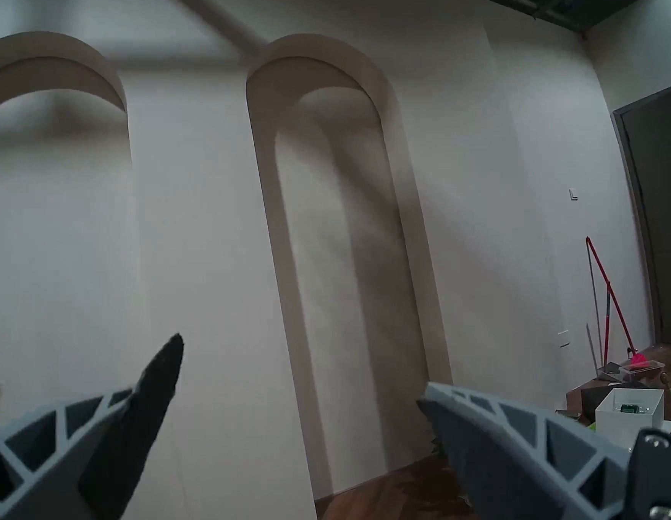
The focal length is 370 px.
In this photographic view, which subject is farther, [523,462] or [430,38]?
[430,38]

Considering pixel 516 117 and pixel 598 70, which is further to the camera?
pixel 598 70

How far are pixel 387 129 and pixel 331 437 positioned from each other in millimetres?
1617

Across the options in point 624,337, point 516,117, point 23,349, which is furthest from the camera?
point 624,337

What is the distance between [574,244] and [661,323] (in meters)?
1.42

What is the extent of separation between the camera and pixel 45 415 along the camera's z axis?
0.231 ft

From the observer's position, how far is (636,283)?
310.8cm

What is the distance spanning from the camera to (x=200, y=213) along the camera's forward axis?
55.91 inches

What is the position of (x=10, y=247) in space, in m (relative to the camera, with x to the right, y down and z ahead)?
(-1.284, -0.063, 1.258)

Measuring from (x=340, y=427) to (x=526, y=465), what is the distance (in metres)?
1.82

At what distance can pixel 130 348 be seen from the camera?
139.9 cm

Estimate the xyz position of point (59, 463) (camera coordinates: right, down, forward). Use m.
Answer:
(-0.055, 0.041, 0.062)

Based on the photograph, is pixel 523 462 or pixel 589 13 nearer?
pixel 523 462

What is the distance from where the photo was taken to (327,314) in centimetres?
179.2

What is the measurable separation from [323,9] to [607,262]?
9.258ft

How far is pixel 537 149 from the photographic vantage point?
2.74 m

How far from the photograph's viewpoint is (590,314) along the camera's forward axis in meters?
2.72

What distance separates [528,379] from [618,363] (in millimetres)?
1416

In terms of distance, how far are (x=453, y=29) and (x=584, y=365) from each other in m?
2.46

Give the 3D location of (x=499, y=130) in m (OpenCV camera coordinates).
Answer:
(0.996, -0.779, 2.254)

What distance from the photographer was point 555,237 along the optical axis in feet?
8.72

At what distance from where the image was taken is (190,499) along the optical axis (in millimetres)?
1230

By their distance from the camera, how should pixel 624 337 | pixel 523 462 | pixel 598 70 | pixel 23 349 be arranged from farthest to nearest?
pixel 598 70
pixel 624 337
pixel 23 349
pixel 523 462
